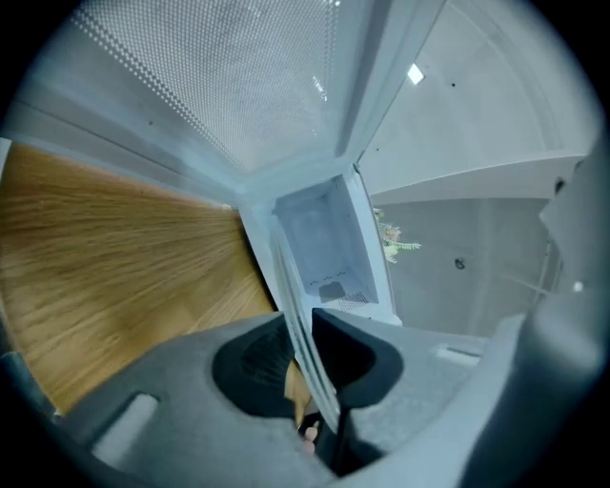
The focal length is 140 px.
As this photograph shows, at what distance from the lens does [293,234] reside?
1.681ft

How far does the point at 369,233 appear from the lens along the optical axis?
0.250m

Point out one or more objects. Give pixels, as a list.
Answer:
- plate (303, 324)

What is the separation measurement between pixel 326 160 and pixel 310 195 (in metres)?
0.248

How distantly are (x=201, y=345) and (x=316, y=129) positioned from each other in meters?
0.196

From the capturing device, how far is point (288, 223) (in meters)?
0.504

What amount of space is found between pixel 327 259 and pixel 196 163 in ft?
1.532

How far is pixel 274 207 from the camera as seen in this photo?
381 mm

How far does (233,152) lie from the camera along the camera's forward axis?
0.123 m

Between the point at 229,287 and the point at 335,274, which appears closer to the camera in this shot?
the point at 229,287

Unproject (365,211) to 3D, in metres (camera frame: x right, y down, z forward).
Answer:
(0.111, -0.055, 0.245)

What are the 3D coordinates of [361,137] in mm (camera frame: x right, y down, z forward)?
(71, -129, 149)

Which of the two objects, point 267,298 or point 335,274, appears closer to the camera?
point 267,298

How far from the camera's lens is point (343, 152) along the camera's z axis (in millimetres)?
180

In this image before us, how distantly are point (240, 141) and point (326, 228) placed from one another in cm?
41.3

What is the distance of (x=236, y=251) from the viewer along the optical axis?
0.237 metres

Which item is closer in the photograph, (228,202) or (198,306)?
(198,306)

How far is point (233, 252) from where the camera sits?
0.226 metres
